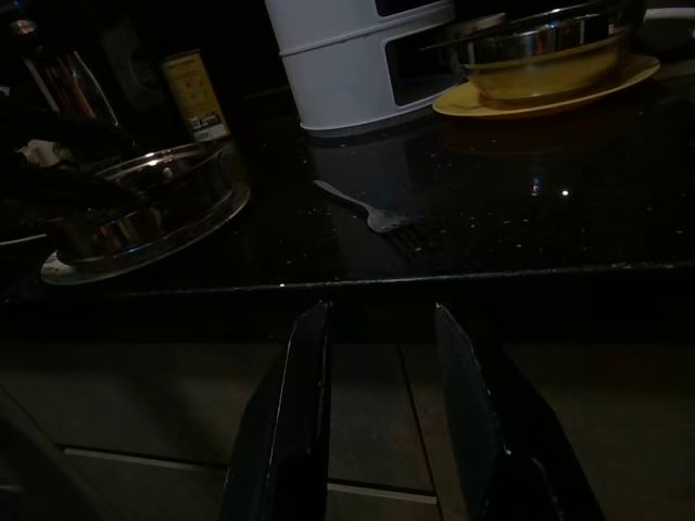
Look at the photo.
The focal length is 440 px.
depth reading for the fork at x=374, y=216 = 31 cm
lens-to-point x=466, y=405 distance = 8 cm
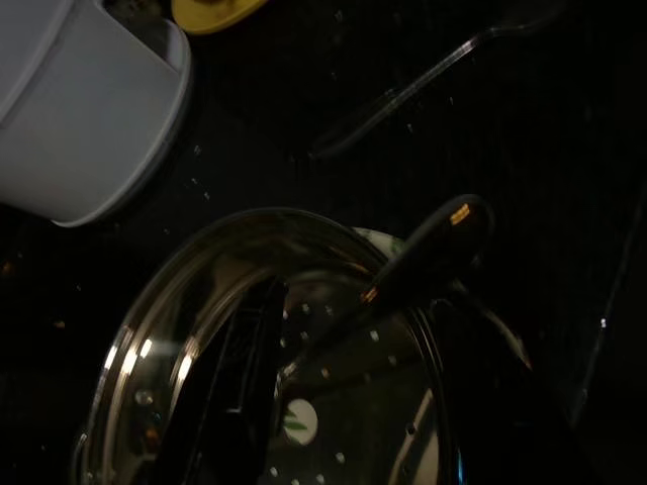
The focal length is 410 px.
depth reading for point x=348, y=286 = 17 cm
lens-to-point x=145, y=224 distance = 35 cm
